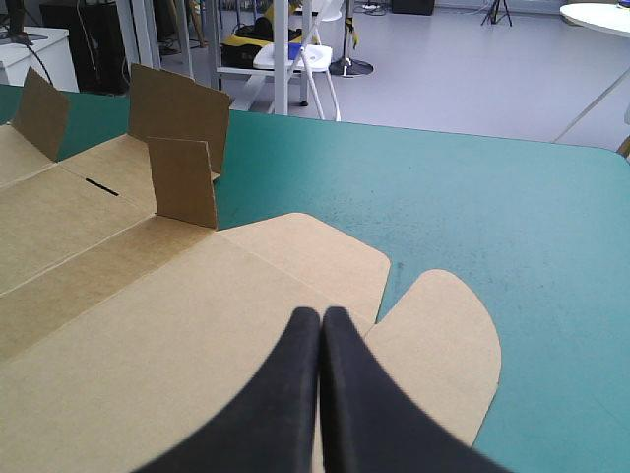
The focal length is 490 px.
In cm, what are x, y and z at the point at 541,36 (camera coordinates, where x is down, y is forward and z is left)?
(-173.5, 482.7, -224.4)

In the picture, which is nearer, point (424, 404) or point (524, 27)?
point (424, 404)

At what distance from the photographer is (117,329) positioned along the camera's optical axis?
1.272ft

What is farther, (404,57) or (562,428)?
(404,57)

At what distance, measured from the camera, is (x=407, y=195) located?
1.963 ft

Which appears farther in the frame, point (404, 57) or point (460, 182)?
point (404, 57)

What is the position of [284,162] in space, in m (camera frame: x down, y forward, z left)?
(-0.070, 0.658, 0.039)

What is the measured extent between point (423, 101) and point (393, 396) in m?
3.243

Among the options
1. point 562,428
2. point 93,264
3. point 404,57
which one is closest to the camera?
point 562,428

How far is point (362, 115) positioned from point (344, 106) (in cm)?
16.8

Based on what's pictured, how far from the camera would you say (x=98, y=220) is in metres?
0.516

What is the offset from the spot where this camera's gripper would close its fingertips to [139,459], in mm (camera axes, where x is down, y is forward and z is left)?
(119, 178, 108)

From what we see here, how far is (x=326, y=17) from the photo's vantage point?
8.108ft

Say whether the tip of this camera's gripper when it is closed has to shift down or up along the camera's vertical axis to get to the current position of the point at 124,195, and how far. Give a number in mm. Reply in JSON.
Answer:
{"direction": "up", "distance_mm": 53}

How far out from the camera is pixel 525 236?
53.5 cm

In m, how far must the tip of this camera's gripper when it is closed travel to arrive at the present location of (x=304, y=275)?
0.336

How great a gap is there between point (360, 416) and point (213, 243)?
43.0 cm

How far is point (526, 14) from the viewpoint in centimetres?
538.2

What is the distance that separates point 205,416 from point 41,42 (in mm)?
2489

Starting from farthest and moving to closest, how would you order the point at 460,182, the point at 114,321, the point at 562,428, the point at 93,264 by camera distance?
1. the point at 460,182
2. the point at 93,264
3. the point at 114,321
4. the point at 562,428

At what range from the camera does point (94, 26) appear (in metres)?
2.832

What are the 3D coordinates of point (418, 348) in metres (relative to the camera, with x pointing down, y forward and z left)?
(0.108, 0.389, -0.084)

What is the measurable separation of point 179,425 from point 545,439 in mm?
244

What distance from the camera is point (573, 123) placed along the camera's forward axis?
2.333m

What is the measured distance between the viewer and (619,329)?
0.423m

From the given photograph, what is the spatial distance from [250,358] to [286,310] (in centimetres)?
5.8

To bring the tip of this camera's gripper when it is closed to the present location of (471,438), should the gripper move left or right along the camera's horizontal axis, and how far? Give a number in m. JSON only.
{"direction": "right", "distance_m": 0.104}
